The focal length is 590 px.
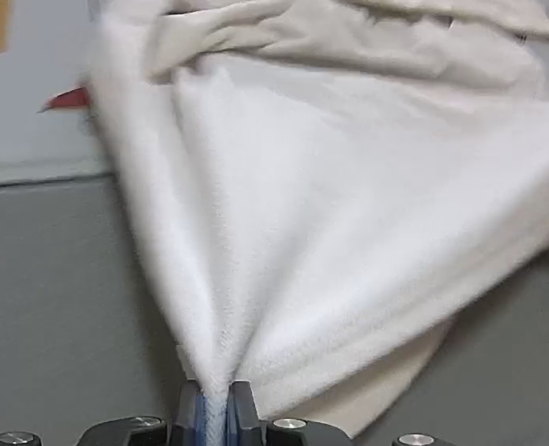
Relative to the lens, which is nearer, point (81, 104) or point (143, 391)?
point (143, 391)

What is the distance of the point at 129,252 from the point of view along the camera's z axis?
30.0 centimetres

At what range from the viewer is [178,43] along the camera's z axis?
370 millimetres

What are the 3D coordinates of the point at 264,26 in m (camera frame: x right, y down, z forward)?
(-0.006, -0.147, 0.423)

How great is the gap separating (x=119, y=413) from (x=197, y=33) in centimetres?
25.8

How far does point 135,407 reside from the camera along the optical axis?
0.250 m

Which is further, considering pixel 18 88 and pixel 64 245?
pixel 18 88

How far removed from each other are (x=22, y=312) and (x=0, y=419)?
0.056 m

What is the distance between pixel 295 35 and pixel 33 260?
0.839 ft

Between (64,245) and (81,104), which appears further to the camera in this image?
(81,104)

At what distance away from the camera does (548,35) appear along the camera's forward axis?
0.593 metres

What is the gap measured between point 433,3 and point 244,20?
232mm

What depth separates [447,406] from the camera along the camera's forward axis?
11.27 inches

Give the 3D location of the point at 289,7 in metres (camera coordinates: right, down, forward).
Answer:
(0.014, -0.171, 0.446)

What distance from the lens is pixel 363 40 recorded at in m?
0.456

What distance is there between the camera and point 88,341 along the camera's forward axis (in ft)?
0.867

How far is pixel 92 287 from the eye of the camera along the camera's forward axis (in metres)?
0.282
